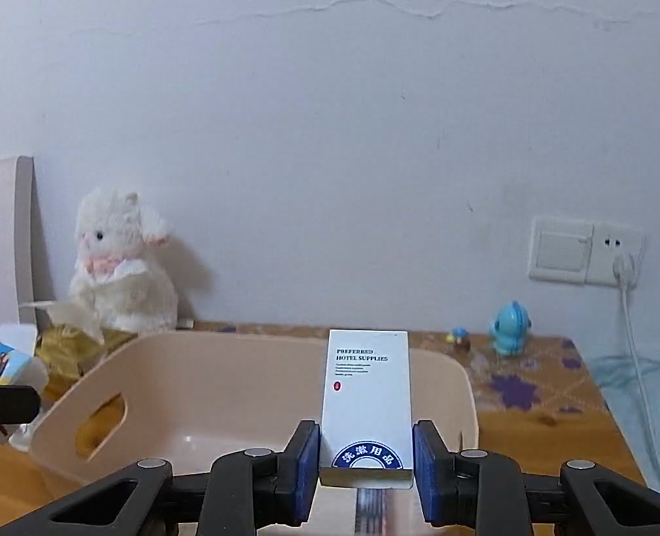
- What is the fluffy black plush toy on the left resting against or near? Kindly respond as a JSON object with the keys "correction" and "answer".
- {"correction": "The plush toy is white, not black.", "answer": "It sits near the wall, behind the pale plastic container."}
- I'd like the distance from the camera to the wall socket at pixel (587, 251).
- Around 24.2 in.
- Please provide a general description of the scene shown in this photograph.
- A gripper with dark jaws holds a small, mostly white box above a pale plastic container on a wooden surface. A fluffy white plush toy sits behind the container on the left, and a small blue figurine stands to the right. Behind them is a plain, light-coloured wall with a switch and a socket, into which a white cable is plugged.
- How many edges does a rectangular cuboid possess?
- A rectangular cuboid possesses twelve edges.
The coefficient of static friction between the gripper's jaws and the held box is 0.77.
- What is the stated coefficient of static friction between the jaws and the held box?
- It is 0.77.
